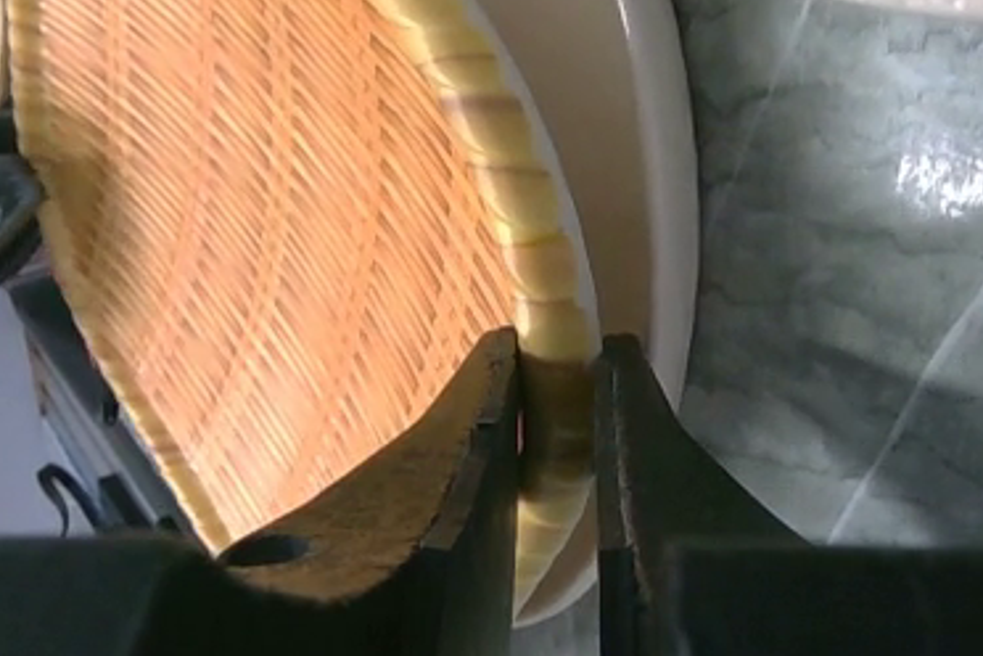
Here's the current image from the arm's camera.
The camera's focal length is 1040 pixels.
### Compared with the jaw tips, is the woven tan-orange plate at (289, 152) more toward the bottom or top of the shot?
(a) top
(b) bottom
(a)

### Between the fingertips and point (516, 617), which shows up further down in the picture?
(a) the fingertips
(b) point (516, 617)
(b)

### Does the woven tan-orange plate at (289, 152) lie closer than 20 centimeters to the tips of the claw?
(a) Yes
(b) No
(a)

